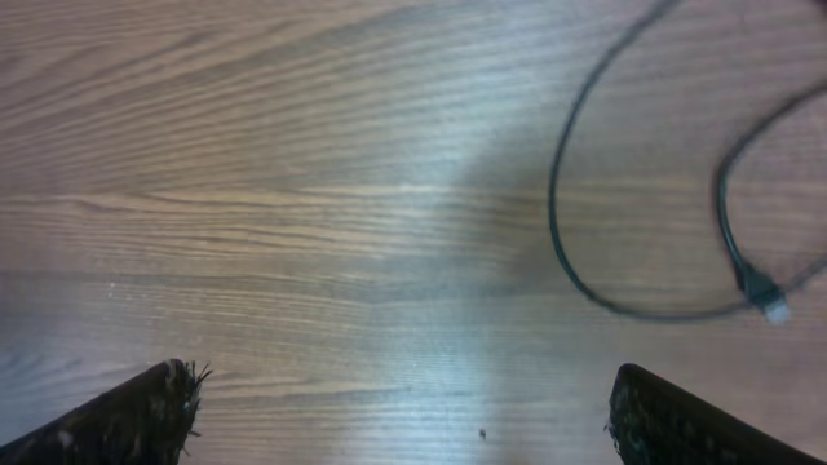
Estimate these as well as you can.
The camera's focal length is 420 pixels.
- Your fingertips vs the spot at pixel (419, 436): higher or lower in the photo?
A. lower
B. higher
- B
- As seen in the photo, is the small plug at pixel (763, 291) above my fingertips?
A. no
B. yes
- B
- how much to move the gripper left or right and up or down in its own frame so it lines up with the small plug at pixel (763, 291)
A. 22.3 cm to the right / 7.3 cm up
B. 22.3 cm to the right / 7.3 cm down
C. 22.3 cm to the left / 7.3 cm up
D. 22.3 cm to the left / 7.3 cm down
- B
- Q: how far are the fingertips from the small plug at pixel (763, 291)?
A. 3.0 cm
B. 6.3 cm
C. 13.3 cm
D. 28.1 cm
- D
